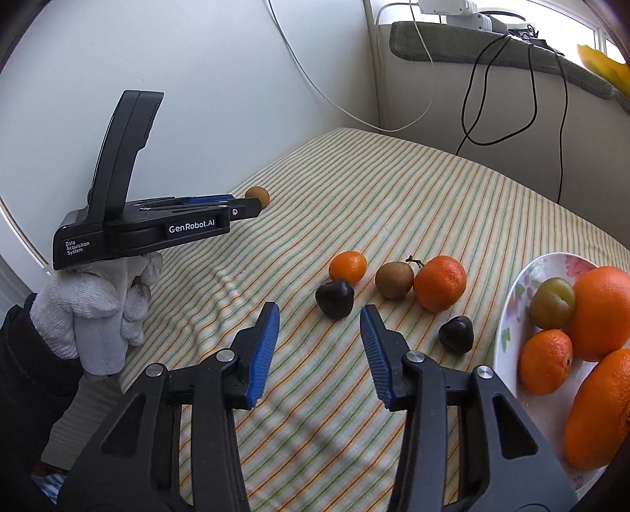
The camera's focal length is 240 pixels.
Less than 0.2 m from the camera: is that where the surface at (x=339, y=70) is? Reply YES or NO.
Answer:
NO
Tell me how far into the scene the plums seen at (x=335, y=298) sits, measured from the camera. Tell me briefly.
Answer:
Roughly 0.149 m from the viewpoint.
I need to know: is the plate seen at (x=508, y=315) over 0.2 m from the camera? Reply YES or NO.
Answer:
NO
How much further away from here is the mandarins seen at (x=347, y=267) than the surface at (x=402, y=332)? Tell me briefly.
Answer:
By about 0.025 m.
Estimate how far the plums seen at (x=335, y=298) lies from the plate seen at (x=508, y=315) in the physical scene. Answer in a sentence.
Answer:
They're about 0.108 m apart.
How far from the surface at (x=346, y=422) is the surface at (x=391, y=252)? Tell me briefly.
Answer:
Roughly 0.131 m.
